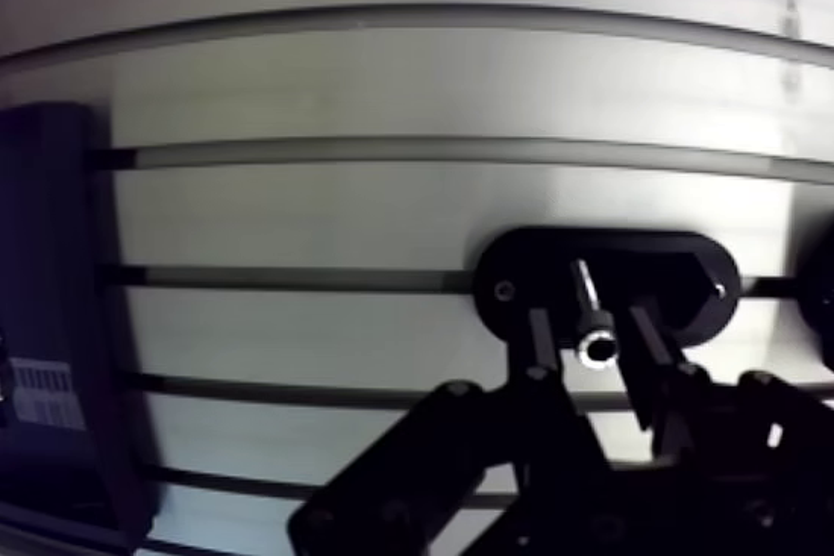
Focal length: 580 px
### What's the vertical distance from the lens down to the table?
roughly 8.4 inches

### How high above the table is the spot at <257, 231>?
roughly 0.0 inches

